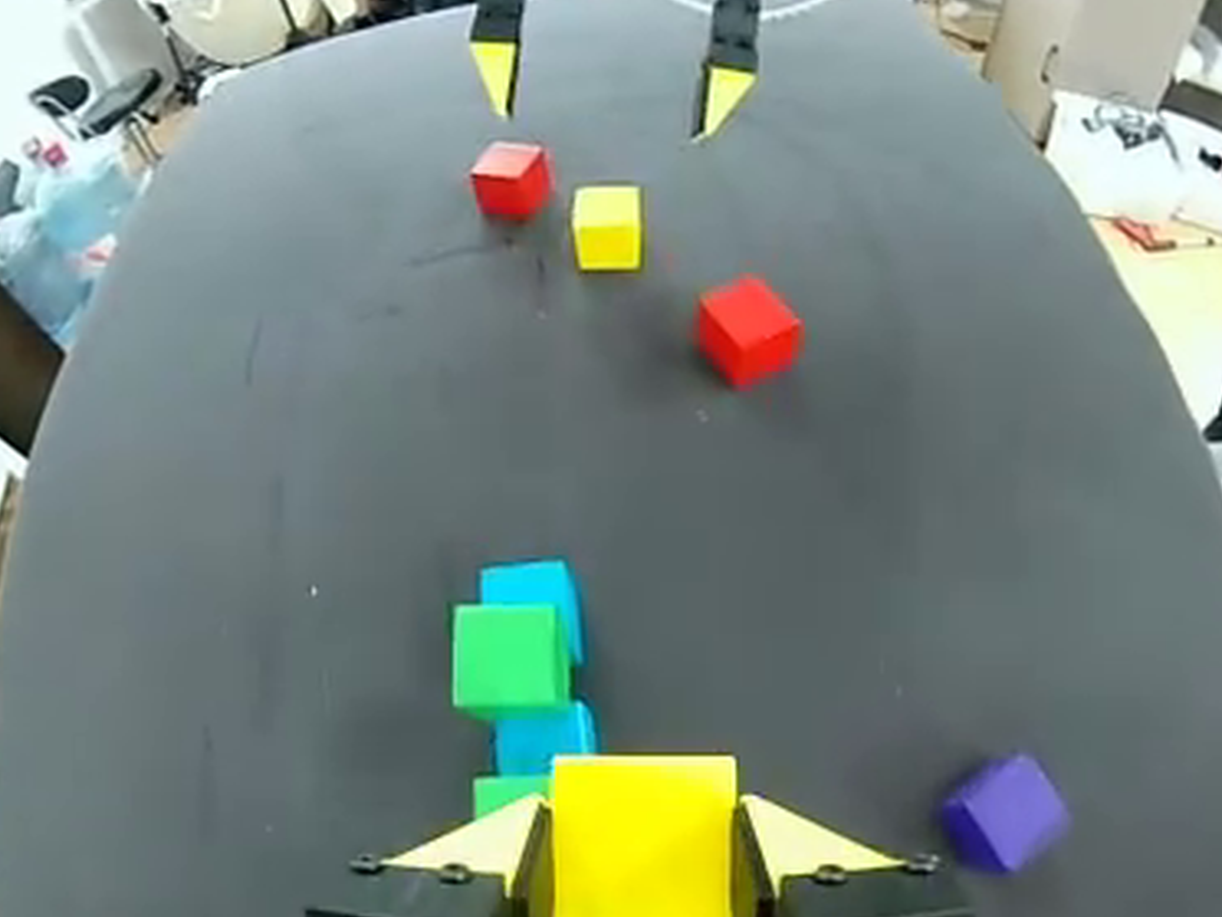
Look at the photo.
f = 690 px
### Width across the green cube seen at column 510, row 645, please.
Around 34 mm

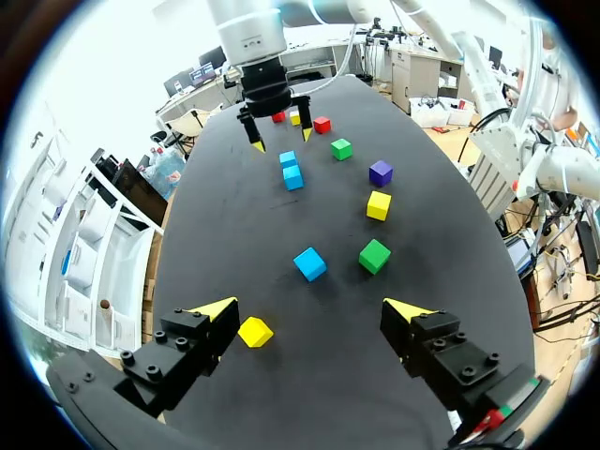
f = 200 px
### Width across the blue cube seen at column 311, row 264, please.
Around 32 mm

